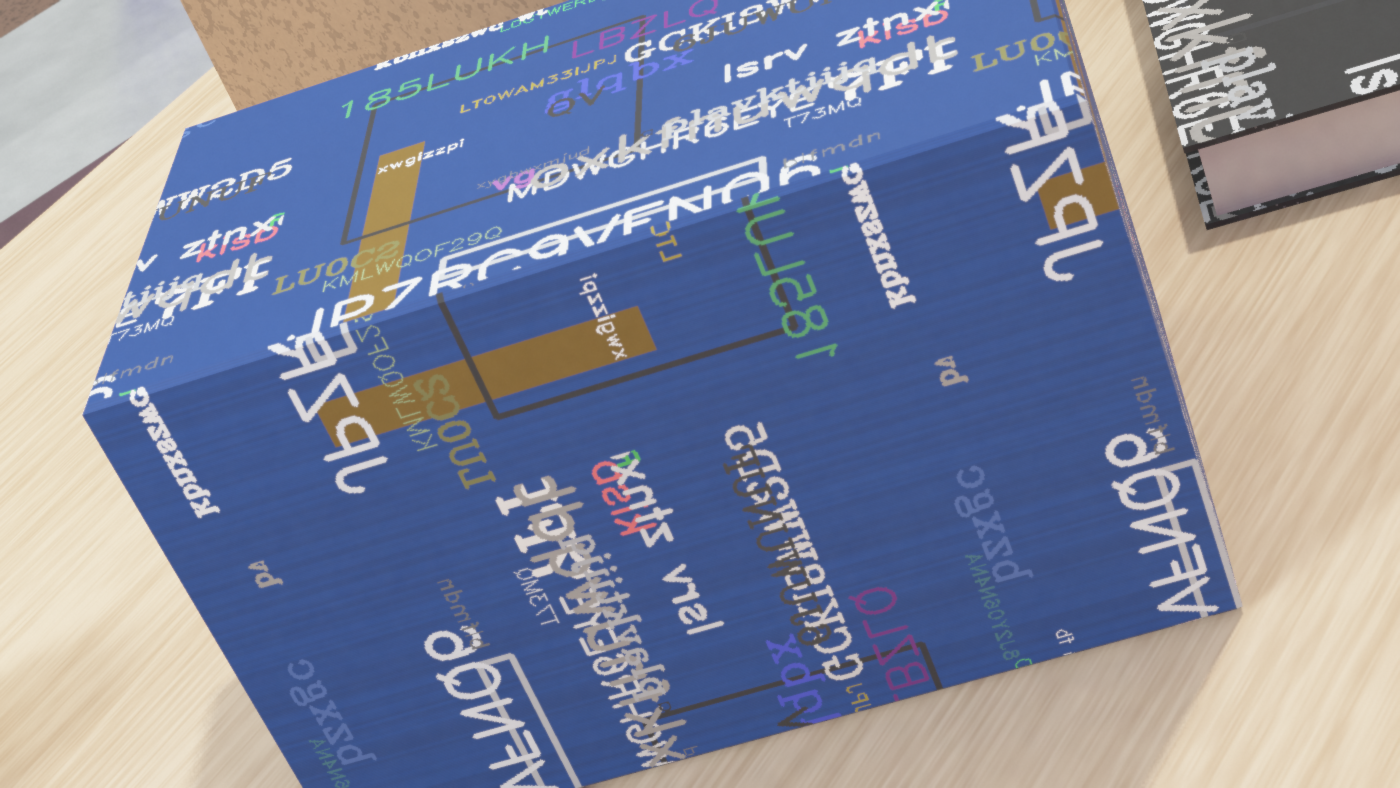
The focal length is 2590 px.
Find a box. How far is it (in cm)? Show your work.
Pixel: (656, 386)
Endpoints: (140, 512), (1137, 240)
Apparent size = √((1137 - 140)² + (512 - 240)²) = 1033 px
Physical size ≈ 11.7 cm
Distance from the camera = focal length × physical size / apparent size = 2590 × 11.7 / 1033 = 29.3 cm
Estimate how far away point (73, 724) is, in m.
0.38
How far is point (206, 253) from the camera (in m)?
0.31
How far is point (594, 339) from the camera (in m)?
0.29
